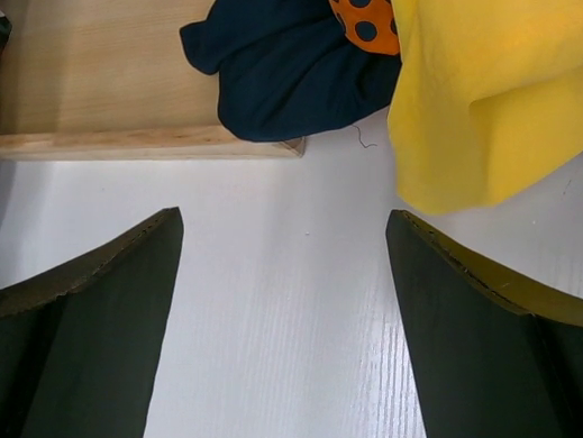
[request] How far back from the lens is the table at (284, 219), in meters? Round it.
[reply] 0.36 meters
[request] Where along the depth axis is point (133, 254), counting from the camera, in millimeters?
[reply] 104 millimeters
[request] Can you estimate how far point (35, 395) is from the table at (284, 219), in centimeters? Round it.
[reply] 30 centimeters
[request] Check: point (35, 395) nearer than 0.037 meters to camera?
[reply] no
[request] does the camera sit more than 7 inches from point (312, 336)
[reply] yes
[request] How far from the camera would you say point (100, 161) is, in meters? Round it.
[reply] 0.45 meters
